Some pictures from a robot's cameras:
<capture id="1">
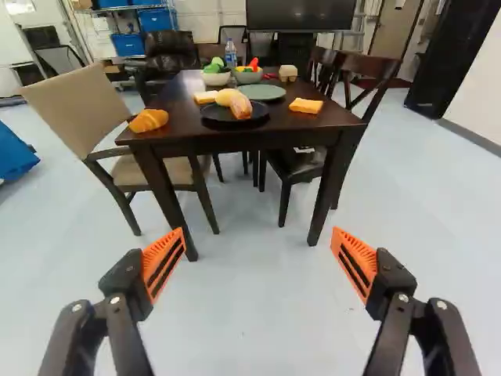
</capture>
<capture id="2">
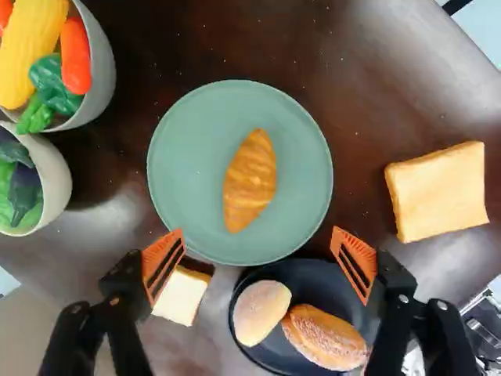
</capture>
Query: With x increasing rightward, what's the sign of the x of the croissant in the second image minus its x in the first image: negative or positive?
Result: Positive.
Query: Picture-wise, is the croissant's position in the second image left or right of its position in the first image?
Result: Right.
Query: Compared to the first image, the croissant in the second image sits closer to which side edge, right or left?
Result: Right.
